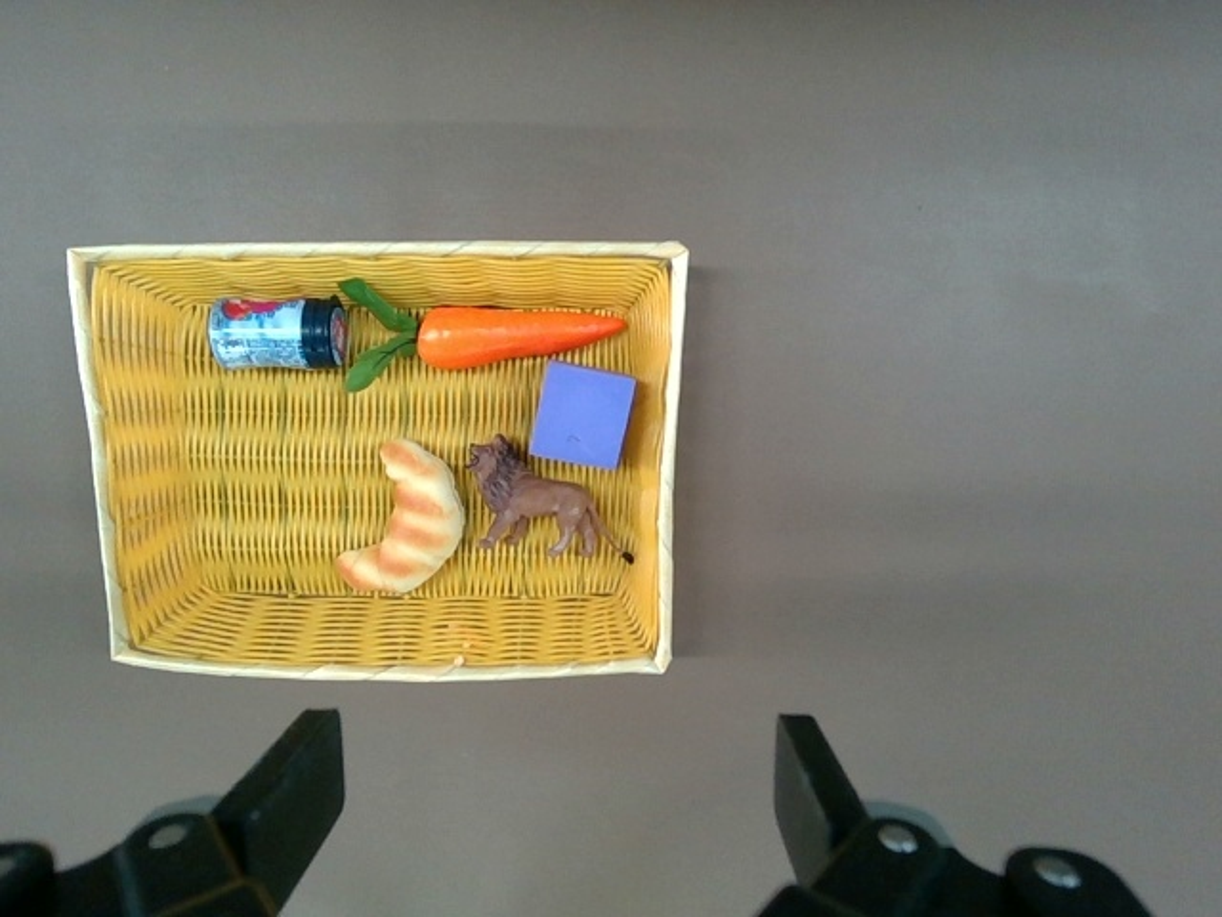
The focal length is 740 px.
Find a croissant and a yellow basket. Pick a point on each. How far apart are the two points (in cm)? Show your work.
Croissant: at (426, 524), depth: about 51.8 cm
Yellow basket: at (235, 478), depth: about 54.6 cm
Offset in the image plane: about 15.3 cm
Depth offset = 54.6 - 51.8 = 2.8 cm
Straight-line distance = sqrt(offset in the image plane^2 + depth offset^2) = sqrt(15.3^2 + 2.8^2) = 15.6 cm
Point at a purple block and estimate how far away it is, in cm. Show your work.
Position in the image: (583, 402)
Opposite edges: (573, 462), (592, 370)
Apparent span = sqrt((592 - 573)^2 + (462 - 370)^2) = 94 px
Real span: about 6.1 cm
Distance = focal length * real span / apparent span = 740 * 6.1 / 94 = 48.0 cm
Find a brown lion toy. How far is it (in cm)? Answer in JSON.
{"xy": [516, 491], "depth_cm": 52.2}
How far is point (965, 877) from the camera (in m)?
0.102
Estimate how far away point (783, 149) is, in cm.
52.5
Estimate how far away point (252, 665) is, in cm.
51.1
